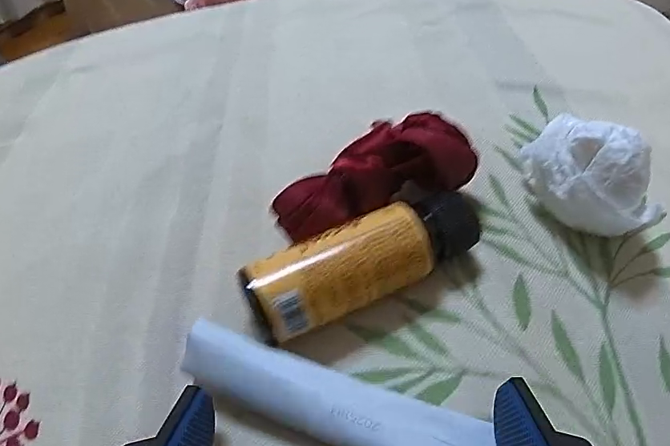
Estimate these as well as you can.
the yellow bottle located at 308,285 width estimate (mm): 22
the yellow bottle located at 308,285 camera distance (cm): 12.3
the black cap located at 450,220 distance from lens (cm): 13.6
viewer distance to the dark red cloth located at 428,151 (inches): 5.5
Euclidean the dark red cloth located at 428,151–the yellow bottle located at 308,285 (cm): 5.4
